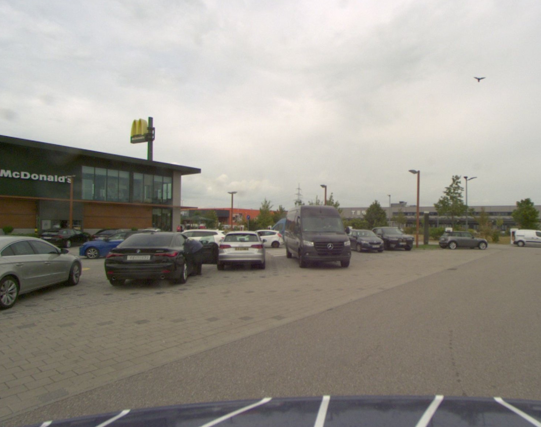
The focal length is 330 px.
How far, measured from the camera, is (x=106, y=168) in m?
41.7

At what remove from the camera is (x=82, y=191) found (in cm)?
4001

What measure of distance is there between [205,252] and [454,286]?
783cm

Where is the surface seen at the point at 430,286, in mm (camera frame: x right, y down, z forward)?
(4687, 2123, 8965)

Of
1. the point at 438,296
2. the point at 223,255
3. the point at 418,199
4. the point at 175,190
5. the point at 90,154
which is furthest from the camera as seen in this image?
the point at 175,190

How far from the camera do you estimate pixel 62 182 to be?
38.7m

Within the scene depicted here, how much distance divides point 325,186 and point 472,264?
844 inches

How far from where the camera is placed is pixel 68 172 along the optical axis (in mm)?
39081

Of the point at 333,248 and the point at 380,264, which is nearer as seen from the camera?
the point at 333,248

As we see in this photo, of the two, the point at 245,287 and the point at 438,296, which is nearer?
the point at 438,296

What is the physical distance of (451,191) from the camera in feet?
86.9

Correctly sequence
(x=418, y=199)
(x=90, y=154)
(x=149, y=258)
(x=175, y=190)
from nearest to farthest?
(x=149, y=258)
(x=418, y=199)
(x=90, y=154)
(x=175, y=190)

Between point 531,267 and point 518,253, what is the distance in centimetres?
880

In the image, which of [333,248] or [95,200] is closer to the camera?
[333,248]

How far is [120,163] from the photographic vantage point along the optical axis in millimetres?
42591

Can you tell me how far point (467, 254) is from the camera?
64.4ft

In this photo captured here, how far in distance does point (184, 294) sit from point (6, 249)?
354 cm

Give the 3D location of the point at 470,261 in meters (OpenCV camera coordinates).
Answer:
(10.34, 2.46, 15.57)

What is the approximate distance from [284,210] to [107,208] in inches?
1277

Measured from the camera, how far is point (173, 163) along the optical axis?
147ft

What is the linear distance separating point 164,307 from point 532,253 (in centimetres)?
2242

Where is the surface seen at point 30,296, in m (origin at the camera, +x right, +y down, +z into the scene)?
(-5.00, 1.81, 8.09)

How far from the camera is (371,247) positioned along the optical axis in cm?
1960
